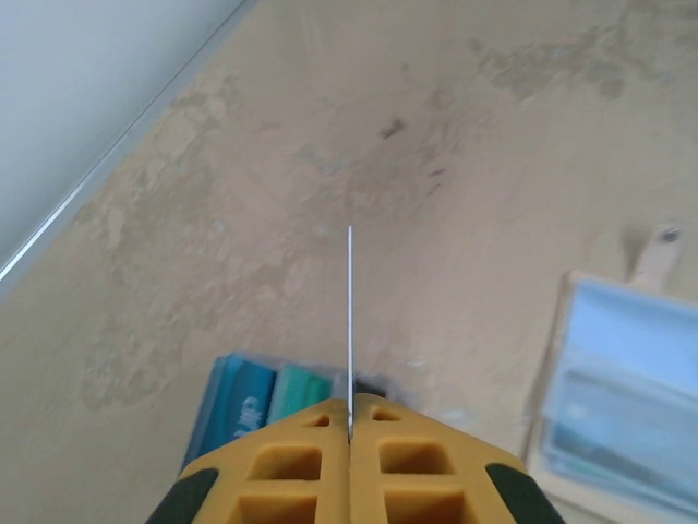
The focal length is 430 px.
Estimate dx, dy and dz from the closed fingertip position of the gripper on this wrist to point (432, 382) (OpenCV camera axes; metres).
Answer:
(0.061, 0.052, 0.203)

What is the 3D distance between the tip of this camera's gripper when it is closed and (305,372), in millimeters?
170

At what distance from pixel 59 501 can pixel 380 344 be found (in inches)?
9.59

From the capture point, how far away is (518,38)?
1.599 feet

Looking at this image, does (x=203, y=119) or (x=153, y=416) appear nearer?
(x=153, y=416)

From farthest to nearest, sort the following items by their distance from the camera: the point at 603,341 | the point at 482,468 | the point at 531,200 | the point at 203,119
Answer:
the point at 203,119 > the point at 531,200 > the point at 603,341 > the point at 482,468

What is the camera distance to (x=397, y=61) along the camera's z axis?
491 millimetres

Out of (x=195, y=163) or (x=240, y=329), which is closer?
(x=240, y=329)

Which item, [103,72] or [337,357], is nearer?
[337,357]

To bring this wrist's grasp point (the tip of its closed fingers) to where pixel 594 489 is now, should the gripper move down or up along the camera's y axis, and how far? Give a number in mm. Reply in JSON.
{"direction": "down", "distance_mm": 102}

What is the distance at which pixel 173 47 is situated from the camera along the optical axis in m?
0.606

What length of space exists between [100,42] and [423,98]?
15.34 inches

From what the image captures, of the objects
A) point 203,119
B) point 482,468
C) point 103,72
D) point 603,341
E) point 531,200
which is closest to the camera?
point 482,468

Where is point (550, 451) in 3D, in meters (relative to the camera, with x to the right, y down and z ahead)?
(0.128, 0.120, 0.262)

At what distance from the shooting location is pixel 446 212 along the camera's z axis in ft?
1.219

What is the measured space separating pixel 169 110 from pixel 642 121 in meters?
0.499

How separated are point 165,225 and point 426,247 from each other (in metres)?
0.245

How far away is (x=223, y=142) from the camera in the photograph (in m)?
0.454

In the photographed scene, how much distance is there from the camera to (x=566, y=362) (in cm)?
29.0

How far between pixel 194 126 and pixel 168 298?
21.6 cm

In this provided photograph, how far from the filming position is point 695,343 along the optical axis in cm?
28.5

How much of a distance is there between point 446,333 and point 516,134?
21.9 cm

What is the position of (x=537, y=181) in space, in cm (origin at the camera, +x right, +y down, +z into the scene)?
(17.2, -6.9, 37.7)

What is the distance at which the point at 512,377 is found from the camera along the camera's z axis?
293mm

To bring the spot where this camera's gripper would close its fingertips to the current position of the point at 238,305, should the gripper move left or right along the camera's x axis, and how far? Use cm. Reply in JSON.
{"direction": "left", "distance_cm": 8.8}

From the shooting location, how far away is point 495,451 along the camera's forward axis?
0.067m

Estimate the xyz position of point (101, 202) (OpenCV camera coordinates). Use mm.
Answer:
(-247, -58, 429)
